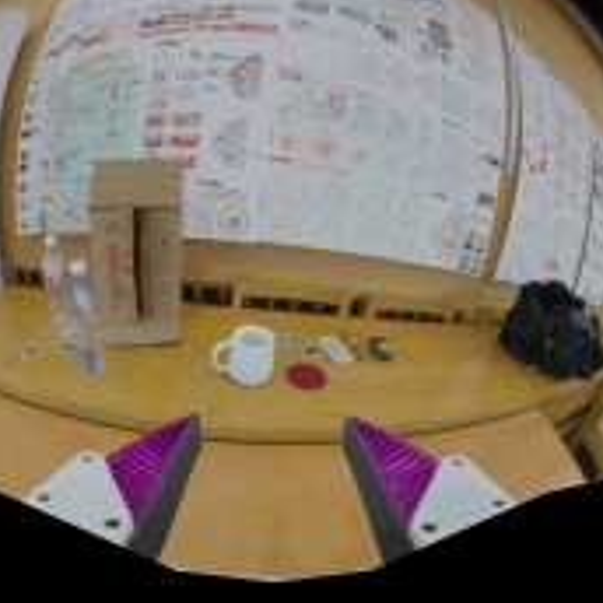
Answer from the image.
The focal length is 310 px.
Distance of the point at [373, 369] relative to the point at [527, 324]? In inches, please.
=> 23.3
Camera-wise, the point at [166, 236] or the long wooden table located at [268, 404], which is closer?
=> long wooden table located at [268, 404]
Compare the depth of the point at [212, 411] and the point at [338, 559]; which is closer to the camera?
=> point at [338, 559]
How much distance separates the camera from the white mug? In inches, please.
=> 21.6
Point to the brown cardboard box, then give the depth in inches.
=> [134, 247], 25.7 inches
